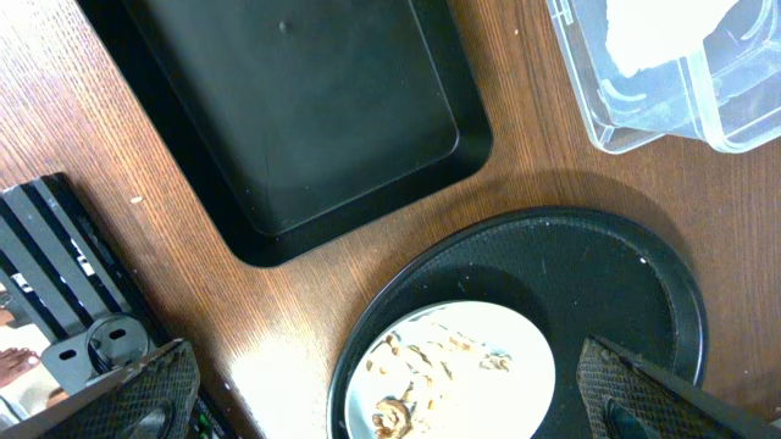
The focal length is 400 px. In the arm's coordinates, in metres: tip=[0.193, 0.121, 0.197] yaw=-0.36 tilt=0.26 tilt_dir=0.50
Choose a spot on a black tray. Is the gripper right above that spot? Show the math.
Black tray: at (308, 95)
Spot straight below the gripper: (341, 194)
Error right in the picture: about -0.021 m
Error up in the picture: about 0.071 m
Picture right, in the arm's axes = (cos(yaw), sin(yaw)) = (cos(-0.36), sin(-0.36)) = (0.936, -0.352)
Picture up, in the arm's axes = (-sin(yaw), cos(yaw)) = (0.352, 0.936)
Move = error right * picture right + error up * picture up = -0.021 * (0.936, -0.352) + 0.071 * (0.352, 0.936) = (0.005, 0.074) m
Goal = tip + move = (0.193, 0.121) + (0.005, 0.074) = (0.198, 0.195) m
Length of the move = sqrt(0.005^2 + 0.074^2) = 0.074 m
Lined up (within 0.02 m)? 0.074 >= 0.02, so no
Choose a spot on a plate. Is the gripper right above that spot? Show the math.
Plate: at (486, 322)
Spot straight below the gripper: (341, 194)
Error right in the picture: about 0.120 m
Error up in the picture: about -0.114 m
Picture right, in the arm's axes = (cos(yaw), sin(yaw)) = (cos(-0.36), sin(-0.36)) = (0.936, -0.352)
Picture up, in the arm's axes = (-sin(yaw), cos(yaw)) = (0.352, 0.936)
Move = error right * picture right + error up * picture up = 0.120 * (0.936, -0.352) + (-0.114) * (0.352, 0.936) = (0.072, -0.149) m
Goal = tip + move = (0.193, 0.121) + (0.072, -0.149) = (0.265, -0.028) m
Length of the move = sqrt(0.072^2 + (-0.149)^2) = 0.165 m
Lined up (within 0.02 m)? 0.165 >= 0.02, so no
